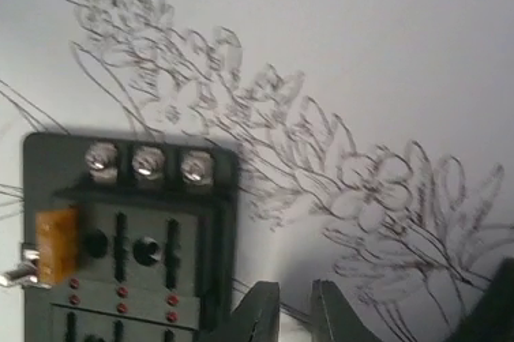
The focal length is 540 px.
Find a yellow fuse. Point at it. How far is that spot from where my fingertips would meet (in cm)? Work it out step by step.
Where the fingertips would meet: at (281, 295), depth ≈ 14.9 cm
Yellow fuse: at (56, 226), depth ≈ 13.7 cm
Ahead = object depth - fingertip depth = 13.7 - 14.9 = -1.2 cm
Right of the fingertips ≈ -5.7 cm
Down from the fingertips ≈ -1.9 cm
Total distance = sqrt(ahead^2 + right^2 + down^2) = sqrt((-1.2)^2 + (-5.7)^2 + (-1.9)^2) = 6.1 cm
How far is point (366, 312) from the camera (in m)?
0.151
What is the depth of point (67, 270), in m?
0.142
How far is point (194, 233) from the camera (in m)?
0.139
